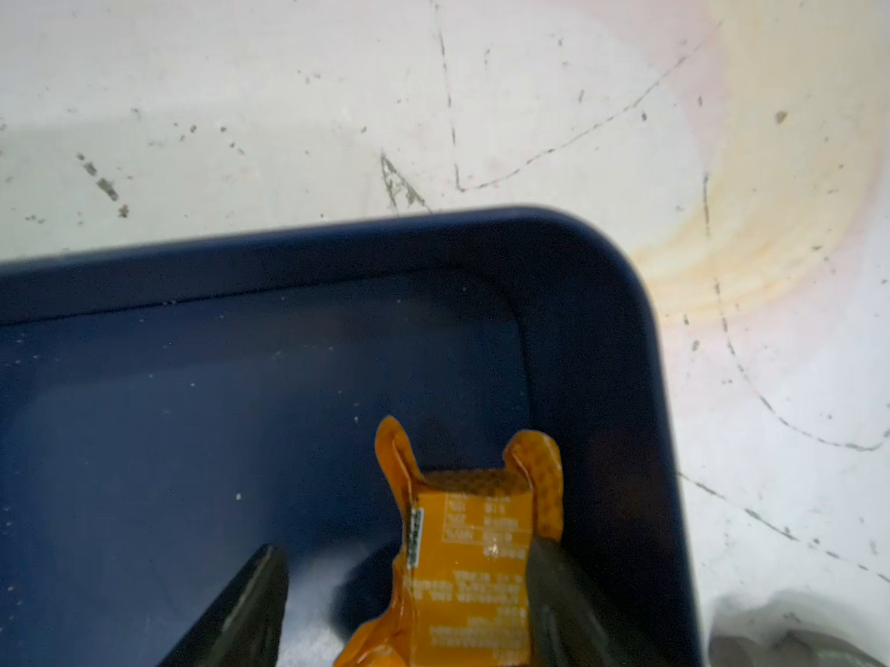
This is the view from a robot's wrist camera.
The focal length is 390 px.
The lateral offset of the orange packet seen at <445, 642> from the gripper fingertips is 9 millimeters to the right.
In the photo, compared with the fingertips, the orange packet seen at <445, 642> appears lower.
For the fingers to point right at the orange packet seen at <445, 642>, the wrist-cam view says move down.
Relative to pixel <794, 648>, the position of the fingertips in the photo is higher.
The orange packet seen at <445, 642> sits 92 millimeters from the camera.
